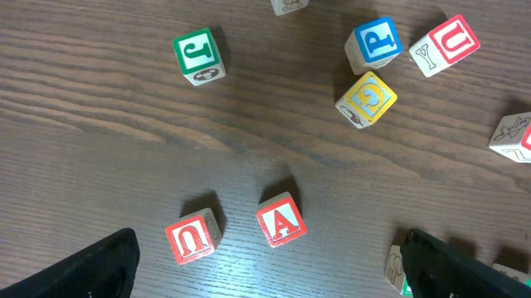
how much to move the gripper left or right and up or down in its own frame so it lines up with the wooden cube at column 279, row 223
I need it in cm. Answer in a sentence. Aligning the claw with the wooden cube at column 279, row 223 in the gripper's frame takes 0.9 centimeters right and 6.4 centimeters down.
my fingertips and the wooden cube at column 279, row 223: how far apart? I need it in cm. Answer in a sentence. The separation between the fingertips and the wooden cube at column 279, row 223 measures 10.5 centimeters.
